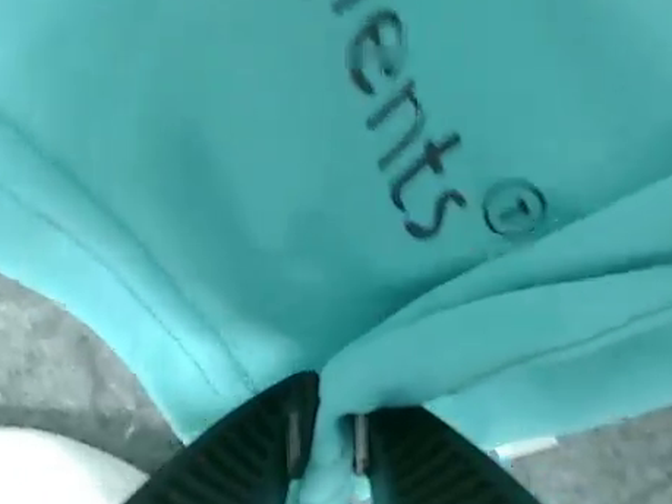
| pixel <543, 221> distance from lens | 128mm |
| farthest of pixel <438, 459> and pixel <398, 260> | pixel <398, 260> |
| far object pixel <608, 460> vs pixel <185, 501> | pixel <608, 460> |
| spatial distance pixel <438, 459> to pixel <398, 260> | 43mm |
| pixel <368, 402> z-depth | 123mm |
